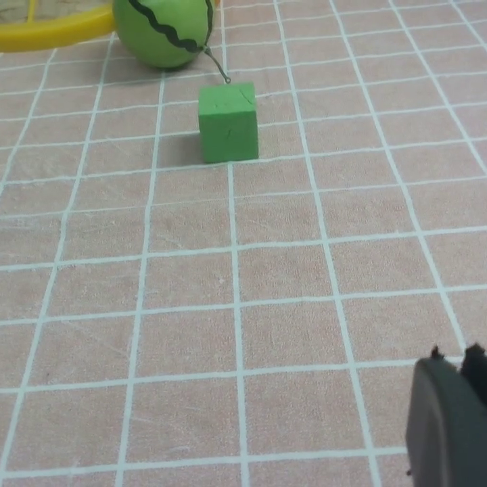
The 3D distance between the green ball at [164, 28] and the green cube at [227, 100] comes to 10.5 cm.
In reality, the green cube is 3.5 cm wide.
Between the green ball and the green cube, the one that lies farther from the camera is the green ball.
